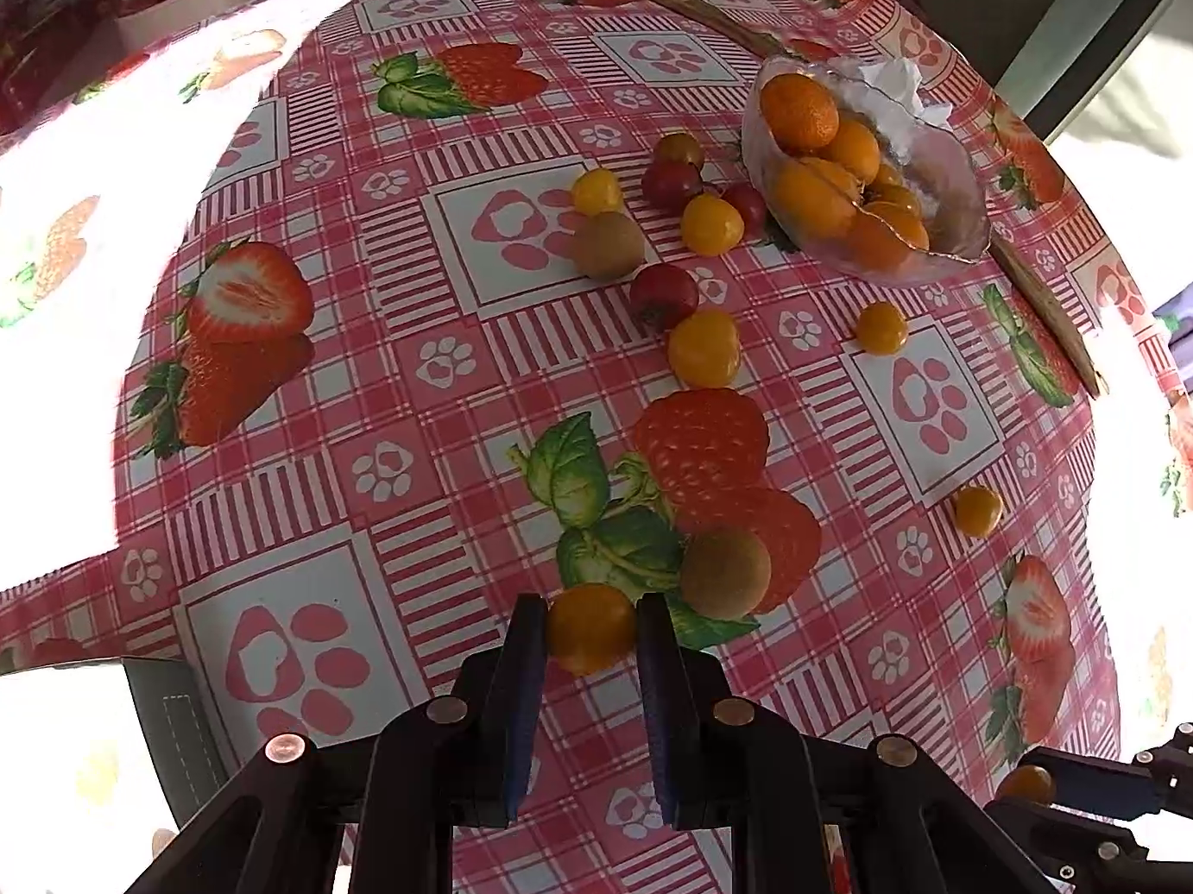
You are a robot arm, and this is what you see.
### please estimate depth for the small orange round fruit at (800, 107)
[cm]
Its depth is about 16.9 centimetres.

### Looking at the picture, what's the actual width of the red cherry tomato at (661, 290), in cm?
Maybe 2.3 centimetres.

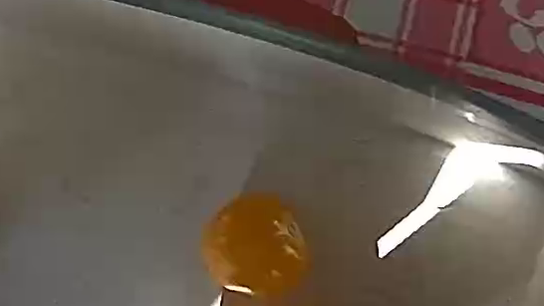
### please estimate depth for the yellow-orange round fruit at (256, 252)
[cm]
Its depth is about 11.6 centimetres.

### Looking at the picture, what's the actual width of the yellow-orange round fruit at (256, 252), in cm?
Maybe 2.0 centimetres.

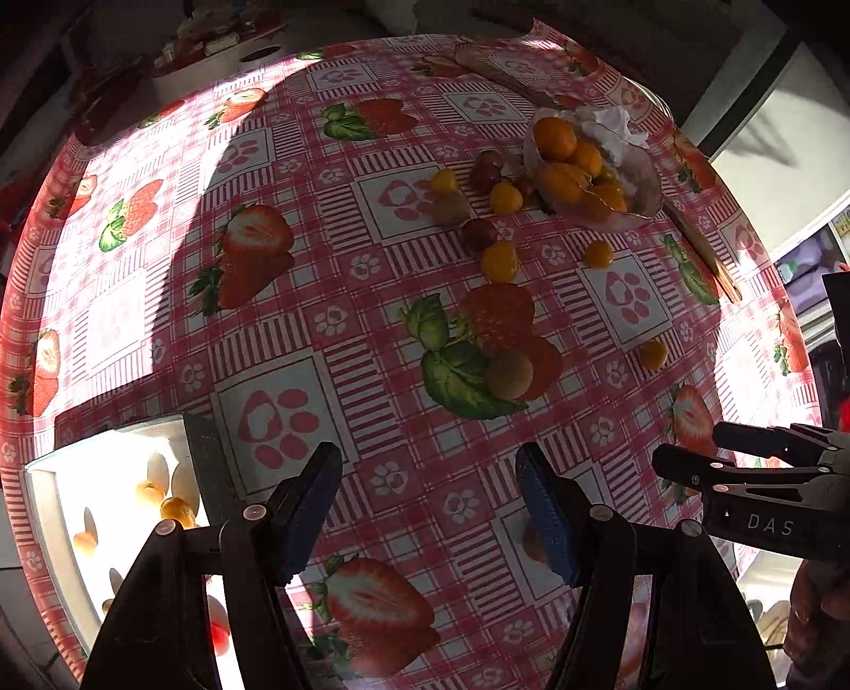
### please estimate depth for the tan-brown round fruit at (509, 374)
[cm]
Its depth is about 16.3 centimetres.

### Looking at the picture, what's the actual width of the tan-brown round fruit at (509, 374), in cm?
Maybe 2.4 centimetres.

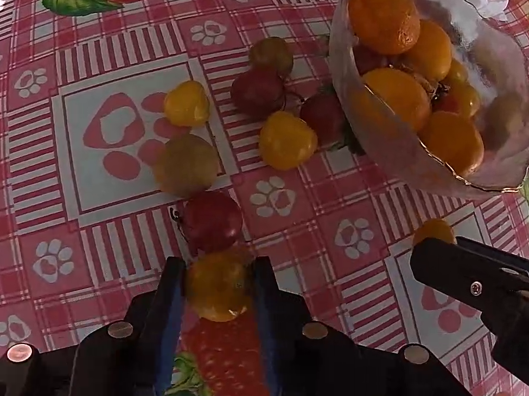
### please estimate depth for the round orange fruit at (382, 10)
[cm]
Its depth is about 11.8 centimetres.

